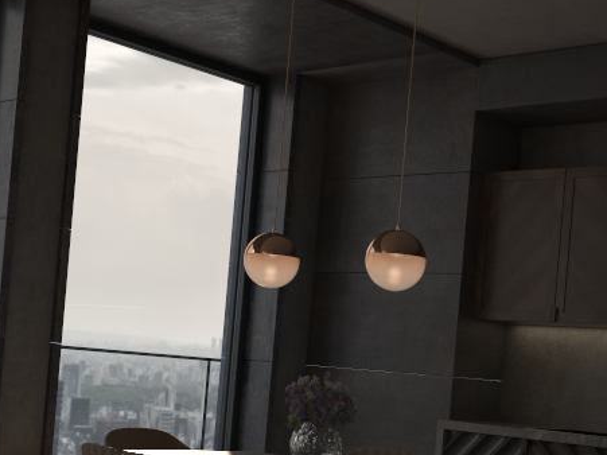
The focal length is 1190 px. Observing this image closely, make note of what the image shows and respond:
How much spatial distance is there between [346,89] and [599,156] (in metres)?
1.73

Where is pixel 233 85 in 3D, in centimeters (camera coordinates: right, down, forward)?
(-43, -87, 762)

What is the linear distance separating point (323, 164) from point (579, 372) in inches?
85.4

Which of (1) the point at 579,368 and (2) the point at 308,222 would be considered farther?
(2) the point at 308,222

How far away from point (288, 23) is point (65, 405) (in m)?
2.42

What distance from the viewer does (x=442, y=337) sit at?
6.90m

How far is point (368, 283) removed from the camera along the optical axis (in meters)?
7.37

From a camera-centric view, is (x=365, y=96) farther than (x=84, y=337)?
Yes

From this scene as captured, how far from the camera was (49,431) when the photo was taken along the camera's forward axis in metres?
6.23

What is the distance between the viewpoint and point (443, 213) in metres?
7.03

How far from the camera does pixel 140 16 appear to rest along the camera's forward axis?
6.72 m

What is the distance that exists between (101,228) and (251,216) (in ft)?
3.65

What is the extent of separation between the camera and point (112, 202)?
6.94 metres

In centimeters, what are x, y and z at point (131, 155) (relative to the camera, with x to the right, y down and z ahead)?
(-99, -40, 704)

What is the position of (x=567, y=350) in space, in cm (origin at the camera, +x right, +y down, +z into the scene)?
(154, 72, 685)

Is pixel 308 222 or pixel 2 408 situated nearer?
pixel 2 408

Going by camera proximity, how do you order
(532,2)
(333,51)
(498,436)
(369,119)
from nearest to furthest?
(532,2) < (498,436) < (333,51) < (369,119)

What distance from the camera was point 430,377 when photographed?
692 centimetres

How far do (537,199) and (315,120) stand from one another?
1.68 m

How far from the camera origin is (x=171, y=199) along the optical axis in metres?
7.24

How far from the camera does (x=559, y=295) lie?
654 cm

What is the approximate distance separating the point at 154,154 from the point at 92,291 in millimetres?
916

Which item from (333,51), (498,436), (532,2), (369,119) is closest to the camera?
(532,2)
